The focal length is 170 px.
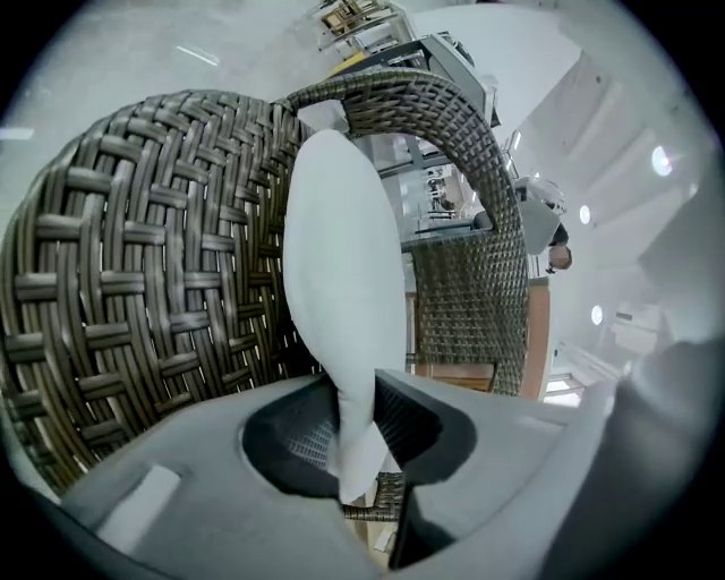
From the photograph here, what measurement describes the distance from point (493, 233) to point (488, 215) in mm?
40

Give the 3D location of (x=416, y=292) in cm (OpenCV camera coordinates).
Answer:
(11.8, 0.9, 34.8)

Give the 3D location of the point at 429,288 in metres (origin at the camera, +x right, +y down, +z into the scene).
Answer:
(0.145, -0.001, 0.338)

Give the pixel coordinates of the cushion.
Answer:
[341,259]

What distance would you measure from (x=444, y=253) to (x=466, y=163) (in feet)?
0.543

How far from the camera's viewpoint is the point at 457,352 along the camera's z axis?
0.319 m

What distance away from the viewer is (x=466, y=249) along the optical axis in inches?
11.95

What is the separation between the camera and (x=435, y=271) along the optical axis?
0.329 meters

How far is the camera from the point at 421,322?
1.132 feet

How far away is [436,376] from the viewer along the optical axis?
409 mm

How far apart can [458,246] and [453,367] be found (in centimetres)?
25.2

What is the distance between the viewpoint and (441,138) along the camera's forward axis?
17.0 centimetres

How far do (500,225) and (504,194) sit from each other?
62 mm

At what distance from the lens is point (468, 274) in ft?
1.029

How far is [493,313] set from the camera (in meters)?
0.307
